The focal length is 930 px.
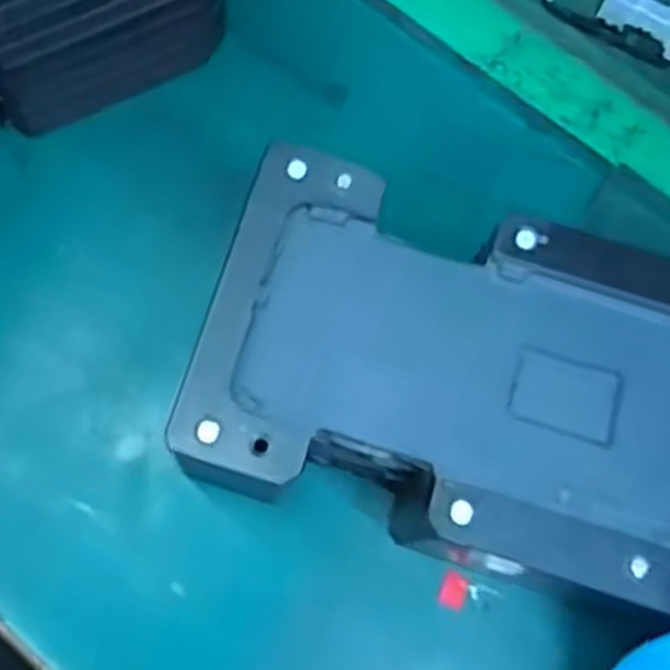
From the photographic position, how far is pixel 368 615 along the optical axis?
371 mm

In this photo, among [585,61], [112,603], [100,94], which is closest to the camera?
[112,603]

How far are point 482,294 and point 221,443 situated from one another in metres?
0.101

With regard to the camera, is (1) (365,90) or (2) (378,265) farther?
(1) (365,90)

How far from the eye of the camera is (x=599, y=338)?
1.053ft

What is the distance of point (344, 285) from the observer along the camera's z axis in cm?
31.6

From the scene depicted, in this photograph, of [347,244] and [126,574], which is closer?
[347,244]

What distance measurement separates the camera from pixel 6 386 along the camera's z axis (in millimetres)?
384

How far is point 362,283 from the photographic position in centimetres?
31.7

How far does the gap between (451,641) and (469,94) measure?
0.769ft

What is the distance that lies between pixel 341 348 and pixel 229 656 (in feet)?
0.442

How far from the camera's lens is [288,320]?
310mm

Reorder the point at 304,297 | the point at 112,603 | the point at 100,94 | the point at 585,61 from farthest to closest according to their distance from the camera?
the point at 585,61 > the point at 100,94 > the point at 112,603 > the point at 304,297

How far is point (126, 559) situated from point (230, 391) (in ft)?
0.346

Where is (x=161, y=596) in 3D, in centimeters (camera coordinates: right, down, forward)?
(-6.6, 9.9, 36.4)

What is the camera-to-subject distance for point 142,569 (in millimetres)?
365

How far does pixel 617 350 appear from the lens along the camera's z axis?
0.320 metres

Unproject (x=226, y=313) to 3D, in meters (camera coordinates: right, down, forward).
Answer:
(-0.036, -0.007, 0.305)

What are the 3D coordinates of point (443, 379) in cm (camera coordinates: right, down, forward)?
(3.6, 1.4, 31.3)

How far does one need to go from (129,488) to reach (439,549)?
12.3 centimetres

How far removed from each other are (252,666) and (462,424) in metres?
0.132

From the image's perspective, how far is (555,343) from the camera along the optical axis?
31.9 cm

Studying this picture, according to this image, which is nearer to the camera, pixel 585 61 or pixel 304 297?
pixel 304 297
